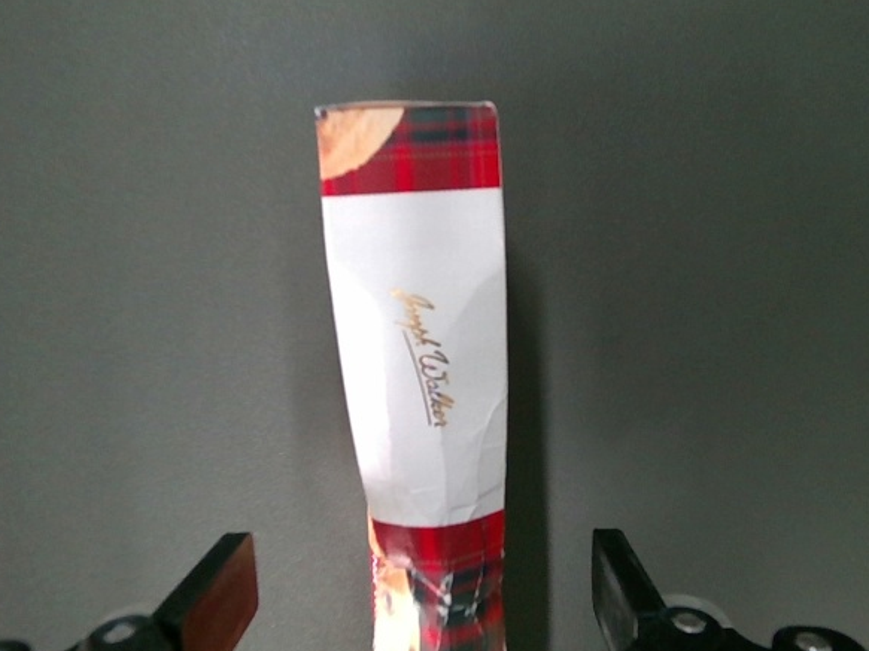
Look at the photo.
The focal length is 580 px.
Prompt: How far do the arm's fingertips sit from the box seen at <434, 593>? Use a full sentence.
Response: The distance separating the box seen at <434, 593> from the fingertips is 3.9 cm.

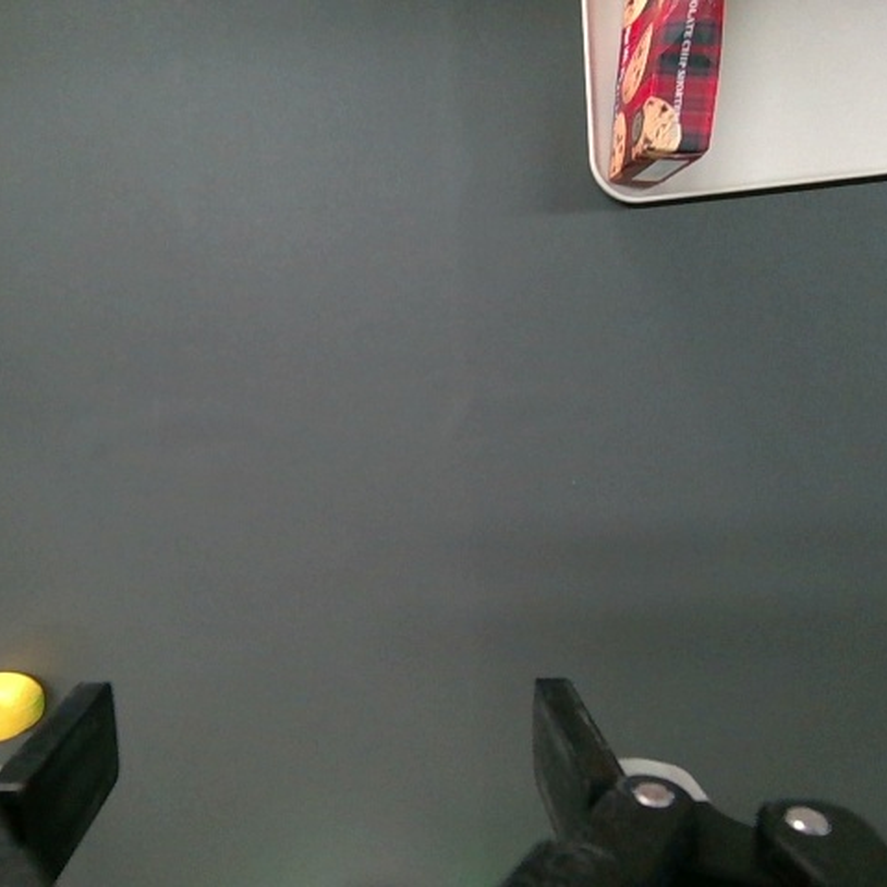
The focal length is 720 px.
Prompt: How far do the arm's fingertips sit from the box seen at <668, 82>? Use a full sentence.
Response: The distance separating the box seen at <668, 82> from the fingertips is 43.2 cm.

